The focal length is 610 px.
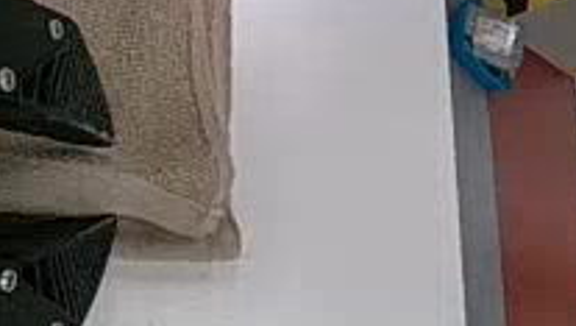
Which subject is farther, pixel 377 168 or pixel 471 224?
pixel 471 224

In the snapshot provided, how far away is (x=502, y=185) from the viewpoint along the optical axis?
6.862 feet

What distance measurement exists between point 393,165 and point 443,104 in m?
0.076

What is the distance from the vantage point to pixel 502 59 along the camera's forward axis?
2.010 metres

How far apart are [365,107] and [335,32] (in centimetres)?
4.4

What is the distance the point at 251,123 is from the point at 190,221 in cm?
6.8

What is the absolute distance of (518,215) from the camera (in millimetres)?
2138

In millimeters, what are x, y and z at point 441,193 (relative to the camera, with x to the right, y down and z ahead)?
(94, 19, 367)

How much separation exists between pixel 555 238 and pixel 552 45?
790 mm

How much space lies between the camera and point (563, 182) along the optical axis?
2470 mm

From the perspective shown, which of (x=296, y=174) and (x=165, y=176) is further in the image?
(x=296, y=174)

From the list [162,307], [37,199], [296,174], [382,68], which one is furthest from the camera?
[382,68]

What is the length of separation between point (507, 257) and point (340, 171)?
1.888 meters

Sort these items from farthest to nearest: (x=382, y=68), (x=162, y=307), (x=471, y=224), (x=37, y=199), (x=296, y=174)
(x=471, y=224), (x=382, y=68), (x=296, y=174), (x=162, y=307), (x=37, y=199)

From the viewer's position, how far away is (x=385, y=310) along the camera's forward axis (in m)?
0.313

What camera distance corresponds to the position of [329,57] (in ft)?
1.067

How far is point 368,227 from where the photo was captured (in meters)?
0.318

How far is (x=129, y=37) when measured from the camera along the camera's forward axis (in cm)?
23.2

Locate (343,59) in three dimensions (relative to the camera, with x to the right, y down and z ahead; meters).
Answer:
(0.031, -0.056, 0.332)

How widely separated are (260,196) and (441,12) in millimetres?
217

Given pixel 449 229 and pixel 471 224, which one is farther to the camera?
pixel 471 224

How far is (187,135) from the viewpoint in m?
0.237

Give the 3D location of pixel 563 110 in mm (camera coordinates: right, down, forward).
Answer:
(1225, -235, 2618)
